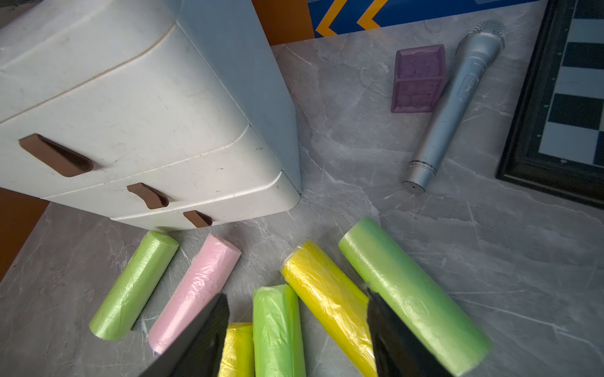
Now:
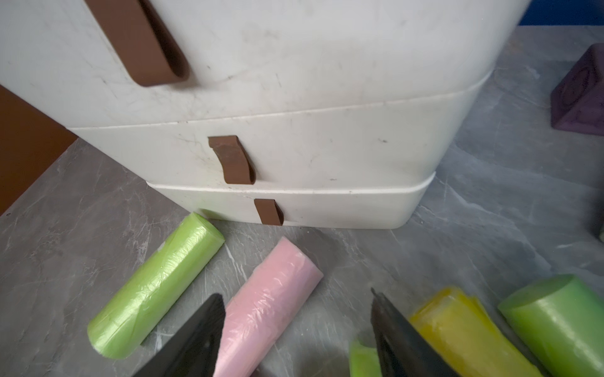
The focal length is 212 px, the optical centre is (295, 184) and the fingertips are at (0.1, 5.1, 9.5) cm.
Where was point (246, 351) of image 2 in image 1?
[191, 312]
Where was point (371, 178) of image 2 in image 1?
[238, 186]
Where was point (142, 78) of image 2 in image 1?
[66, 174]
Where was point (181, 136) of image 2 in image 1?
[111, 189]
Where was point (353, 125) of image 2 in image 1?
[197, 166]
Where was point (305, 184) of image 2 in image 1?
[204, 197]
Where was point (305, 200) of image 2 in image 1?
[213, 206]
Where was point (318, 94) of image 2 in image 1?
[164, 158]
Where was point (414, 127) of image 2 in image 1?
[227, 160]
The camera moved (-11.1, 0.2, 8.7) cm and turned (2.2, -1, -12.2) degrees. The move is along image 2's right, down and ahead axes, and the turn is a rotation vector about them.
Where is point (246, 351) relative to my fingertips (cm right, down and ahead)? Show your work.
Match in image 1: (191, 312)
Lens distortion: small
Corrected for the turn = (191, 312) rotated by (-2.2, 1, 12.2) degrees = (168, 297)
Shift in x = 168 - 246 = -78 px
Pixels from centre = 168 - 295 = -127 px
Depth = (focal length · move right - pixels from centre · move ahead) / shift = (212 · (-11.1) - (-127) · 8.7) / (-78) = (-2353.2 - (-1104.9)) / (-78) = -1248.3 / (-78) = 16.0 cm
Right of the camera ≈ -3.7 cm
Down from the camera ≈ 11.8 cm
Offset = (right, down, depth) - fingertips = (-3.7, 11.8, 16.0) - (0.1, 5.1, 9.5) = (-3.8, 6.7, 6.5) cm
Between the fingers? no
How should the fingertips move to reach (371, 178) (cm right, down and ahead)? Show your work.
Match in image 1: (238, 186)
Lens distortion: small
Corrected for the turn = (238, 186) rotated by (-2.2, 1, 12.2) degrees = (242, 182)
Shift in x = 242 - 371 = -129 px
Pixels from centre = 242 - 295 = -53 px
Depth = (focal length · move right - pixels from centre · move ahead) / shift = (212 · (-11.1) - (-53) · 8.7) / (-129) = (-2353.2 - (-461.1)) / (-129) = -1892.1 / (-129) = 14.7 cm
Right of the camera = (x - centre x) · depth / focal length = (371 - 295) · 14.7 / 212 = 5.3 cm
Down from the camera = (y - centre y) · depth / focal length = (178 - 184) · 14.7 / 212 = -0.4 cm
Offset = (right, down, depth) - fingertips = (5.3, -0.4, 14.7) - (0.1, 5.1, 9.5) = (5.2, -5.5, 5.2) cm
Between the fingers? no
